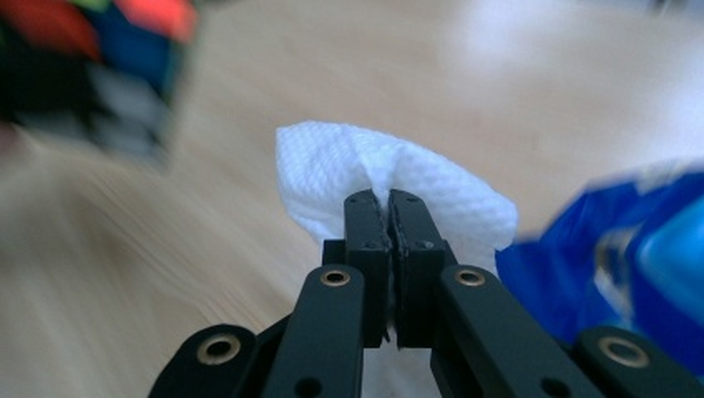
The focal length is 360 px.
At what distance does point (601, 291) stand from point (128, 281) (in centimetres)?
22.6

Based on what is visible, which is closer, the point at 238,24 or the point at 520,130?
the point at 520,130

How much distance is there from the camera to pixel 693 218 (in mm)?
137

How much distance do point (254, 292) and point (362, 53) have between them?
0.818 ft

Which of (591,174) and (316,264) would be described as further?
(591,174)

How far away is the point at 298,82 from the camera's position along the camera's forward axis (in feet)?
1.030

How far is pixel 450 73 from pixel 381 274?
269 mm

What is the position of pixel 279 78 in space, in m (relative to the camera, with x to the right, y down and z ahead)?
(-0.063, -0.107, 0.321)

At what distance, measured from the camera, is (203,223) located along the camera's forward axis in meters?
0.215

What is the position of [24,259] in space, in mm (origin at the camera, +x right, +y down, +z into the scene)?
(-190, 35, 208)

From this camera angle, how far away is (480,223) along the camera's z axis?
0.345 ft

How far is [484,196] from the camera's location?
107 millimetres

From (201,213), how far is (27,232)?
0.110m

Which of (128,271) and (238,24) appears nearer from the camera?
(128,271)

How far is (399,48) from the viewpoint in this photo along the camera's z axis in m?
0.339

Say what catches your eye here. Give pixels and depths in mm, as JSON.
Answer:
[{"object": "crumpled white wipe", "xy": [332, 166], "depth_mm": 119}]

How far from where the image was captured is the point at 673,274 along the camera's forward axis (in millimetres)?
128

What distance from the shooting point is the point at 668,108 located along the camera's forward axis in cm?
24.9
